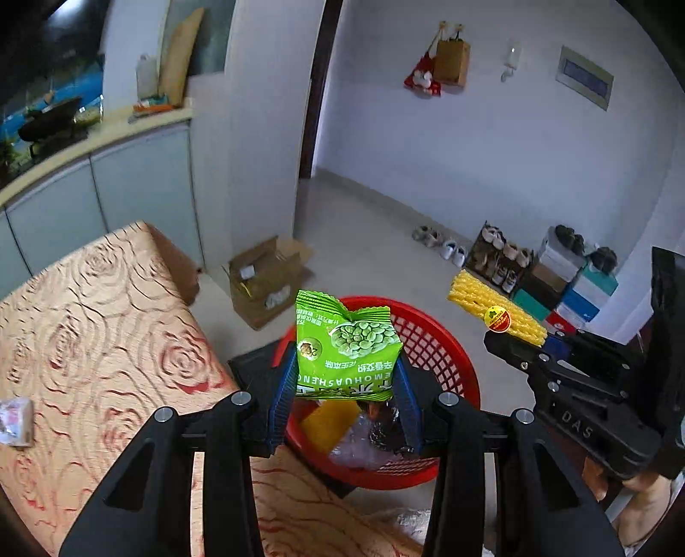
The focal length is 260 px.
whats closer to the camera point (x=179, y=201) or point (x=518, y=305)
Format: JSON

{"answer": "point (x=179, y=201)"}

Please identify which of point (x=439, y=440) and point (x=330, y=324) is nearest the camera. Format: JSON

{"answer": "point (x=439, y=440)"}

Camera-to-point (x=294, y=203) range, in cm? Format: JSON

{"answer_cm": 103.9}

